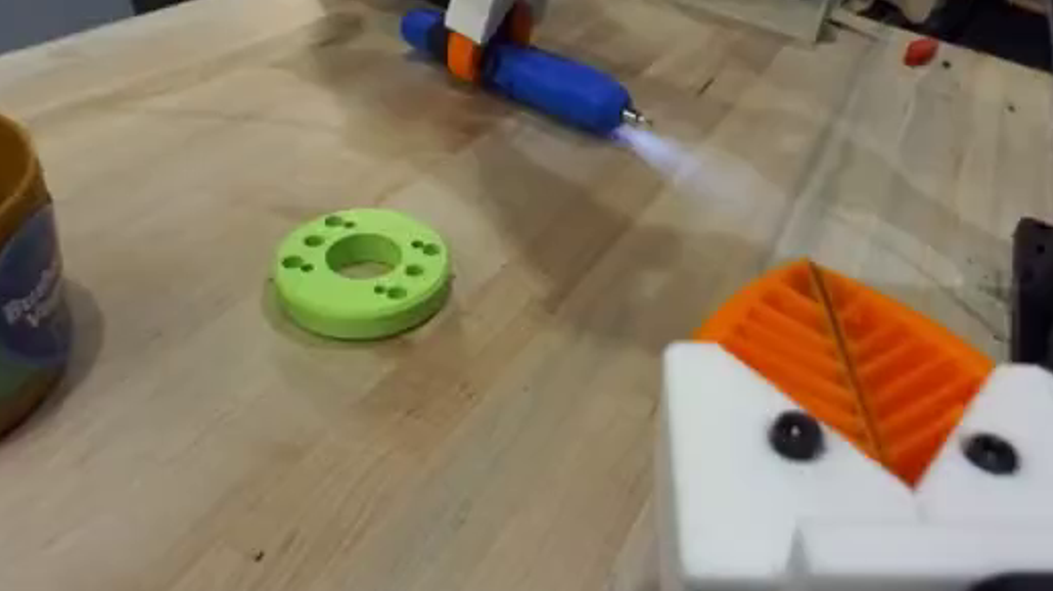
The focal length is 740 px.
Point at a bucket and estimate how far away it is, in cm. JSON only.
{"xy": [13, 275], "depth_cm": 26.9}
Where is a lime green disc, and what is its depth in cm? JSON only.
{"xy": [360, 270], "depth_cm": 40.7}
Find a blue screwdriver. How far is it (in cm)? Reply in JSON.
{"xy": [534, 74], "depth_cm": 56.0}
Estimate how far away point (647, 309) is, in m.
0.427
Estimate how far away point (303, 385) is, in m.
0.344
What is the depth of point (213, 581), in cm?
26.9
